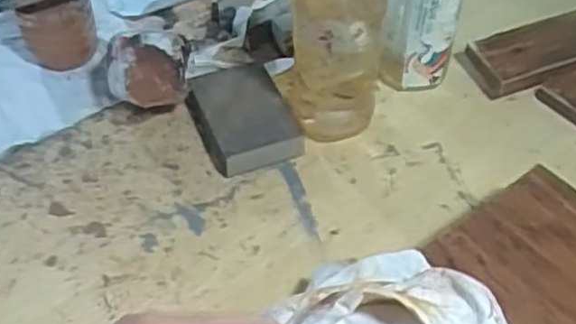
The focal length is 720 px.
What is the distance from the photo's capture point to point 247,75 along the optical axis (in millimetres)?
627

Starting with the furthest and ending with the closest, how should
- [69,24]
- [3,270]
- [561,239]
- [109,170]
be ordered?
[69,24], [109,170], [3,270], [561,239]

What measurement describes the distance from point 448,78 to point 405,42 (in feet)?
0.249

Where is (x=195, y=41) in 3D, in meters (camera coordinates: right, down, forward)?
(-0.092, -0.120, 0.724)

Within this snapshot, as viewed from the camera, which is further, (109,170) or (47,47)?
(47,47)

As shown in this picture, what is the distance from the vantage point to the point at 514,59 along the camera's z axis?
643mm

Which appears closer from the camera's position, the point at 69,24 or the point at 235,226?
the point at 235,226

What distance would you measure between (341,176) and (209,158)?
112 mm

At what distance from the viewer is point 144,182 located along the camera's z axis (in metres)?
0.588

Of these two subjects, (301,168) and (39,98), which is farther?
(39,98)

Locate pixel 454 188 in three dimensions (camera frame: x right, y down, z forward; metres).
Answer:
(0.137, 0.022, 0.591)

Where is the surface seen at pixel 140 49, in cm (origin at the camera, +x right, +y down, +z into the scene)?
(-13.1, -10.1, 64.9)

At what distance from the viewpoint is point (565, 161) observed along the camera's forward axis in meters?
0.612

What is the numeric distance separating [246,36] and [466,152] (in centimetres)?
23.1

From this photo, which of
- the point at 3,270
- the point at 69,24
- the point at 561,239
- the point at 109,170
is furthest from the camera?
the point at 69,24

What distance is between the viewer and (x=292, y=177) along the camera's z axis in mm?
588

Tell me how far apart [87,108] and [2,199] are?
111mm

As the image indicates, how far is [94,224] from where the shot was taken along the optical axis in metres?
0.564

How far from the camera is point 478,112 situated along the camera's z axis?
25.43 inches

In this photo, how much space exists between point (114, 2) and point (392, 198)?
38.4 cm

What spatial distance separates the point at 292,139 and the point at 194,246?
11.8 cm

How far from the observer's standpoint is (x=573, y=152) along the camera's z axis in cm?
62.0

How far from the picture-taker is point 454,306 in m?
0.413
